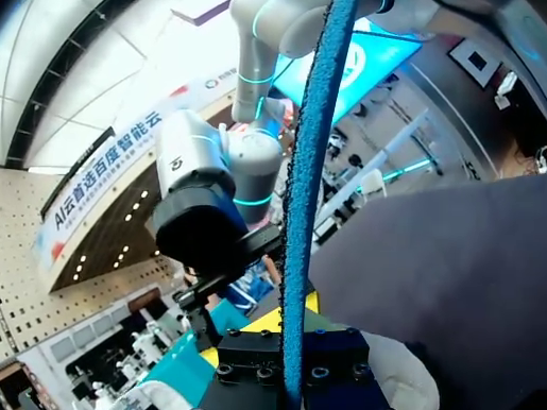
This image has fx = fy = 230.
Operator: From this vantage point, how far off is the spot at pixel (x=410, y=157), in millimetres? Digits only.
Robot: 3115
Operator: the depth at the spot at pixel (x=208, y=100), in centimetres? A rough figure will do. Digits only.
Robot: 633
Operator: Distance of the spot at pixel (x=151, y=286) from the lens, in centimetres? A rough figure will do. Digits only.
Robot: 641
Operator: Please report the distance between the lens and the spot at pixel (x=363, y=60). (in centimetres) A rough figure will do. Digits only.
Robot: 120
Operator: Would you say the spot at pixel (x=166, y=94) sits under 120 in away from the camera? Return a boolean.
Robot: false
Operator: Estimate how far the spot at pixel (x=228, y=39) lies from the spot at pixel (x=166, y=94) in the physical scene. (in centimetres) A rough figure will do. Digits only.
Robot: 251
